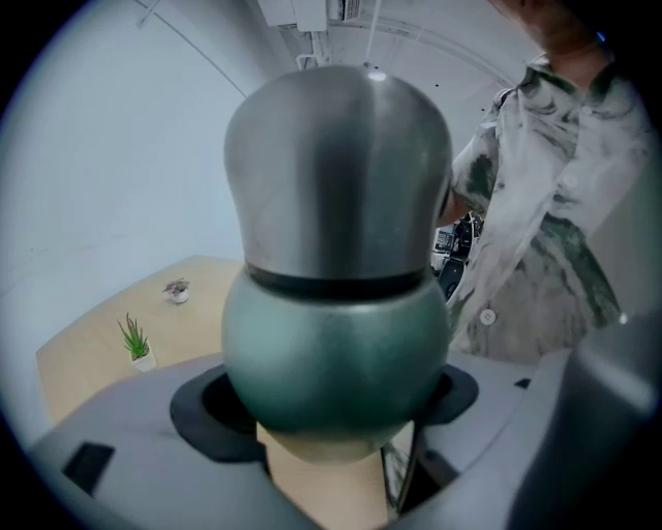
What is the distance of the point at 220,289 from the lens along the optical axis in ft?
1.89

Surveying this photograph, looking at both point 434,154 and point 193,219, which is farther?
point 193,219

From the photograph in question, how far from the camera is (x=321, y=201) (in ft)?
0.26

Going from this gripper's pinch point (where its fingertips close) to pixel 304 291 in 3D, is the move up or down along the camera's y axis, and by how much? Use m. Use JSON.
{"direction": "up", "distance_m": 0.039}

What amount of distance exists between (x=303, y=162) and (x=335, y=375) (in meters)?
0.12

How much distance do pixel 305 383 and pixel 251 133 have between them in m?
0.16

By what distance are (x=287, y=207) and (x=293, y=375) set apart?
95mm

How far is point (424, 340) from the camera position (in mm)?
81

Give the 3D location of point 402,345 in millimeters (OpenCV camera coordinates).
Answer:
(41, 46, 80)

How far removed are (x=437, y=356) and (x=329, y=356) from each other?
72 millimetres

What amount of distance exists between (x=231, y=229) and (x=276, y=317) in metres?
1.59

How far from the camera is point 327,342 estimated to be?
0.08 meters

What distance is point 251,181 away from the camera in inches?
3.21

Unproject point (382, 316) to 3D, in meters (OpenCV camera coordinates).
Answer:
(0.028, 0.028, 0.081)

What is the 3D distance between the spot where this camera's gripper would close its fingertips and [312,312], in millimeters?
45

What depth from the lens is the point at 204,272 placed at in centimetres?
68.9

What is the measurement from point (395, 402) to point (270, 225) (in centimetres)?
13.4

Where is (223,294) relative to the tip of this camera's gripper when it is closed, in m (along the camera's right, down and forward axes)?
(-0.434, 0.064, 0.435)

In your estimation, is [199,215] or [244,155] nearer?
[244,155]

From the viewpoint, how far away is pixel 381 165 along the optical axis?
0.254ft

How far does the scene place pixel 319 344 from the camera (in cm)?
7.9

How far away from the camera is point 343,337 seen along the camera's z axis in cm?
7.9

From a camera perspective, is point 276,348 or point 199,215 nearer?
point 276,348

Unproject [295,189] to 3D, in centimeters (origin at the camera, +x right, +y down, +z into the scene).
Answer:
(-1.9, -4.1, 7.9)

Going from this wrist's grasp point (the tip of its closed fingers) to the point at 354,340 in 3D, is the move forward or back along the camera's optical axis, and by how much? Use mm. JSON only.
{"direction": "back", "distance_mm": 31}
